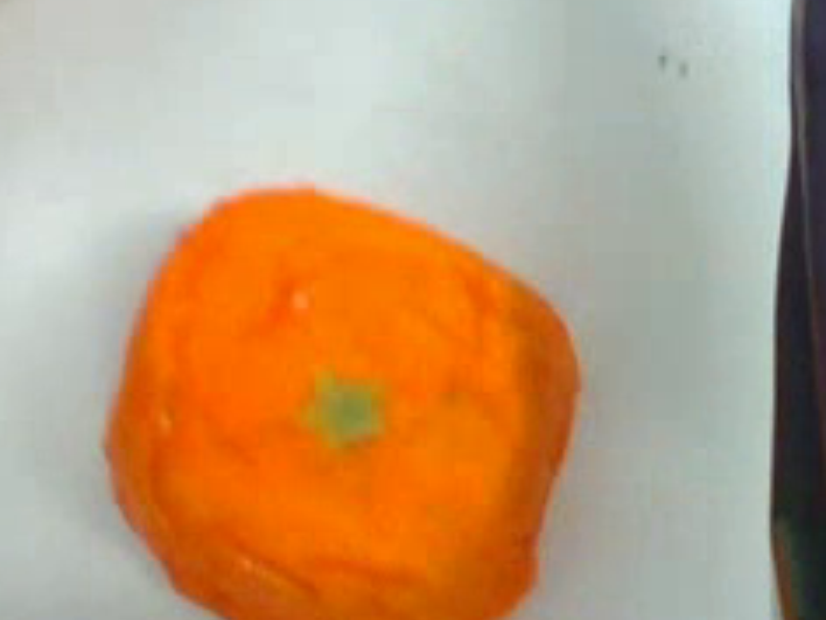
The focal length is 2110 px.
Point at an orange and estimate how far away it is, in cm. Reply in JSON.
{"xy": [341, 467], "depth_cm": 25.8}
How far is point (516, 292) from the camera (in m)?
0.27
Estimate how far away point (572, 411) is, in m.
0.28
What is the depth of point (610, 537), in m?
0.31
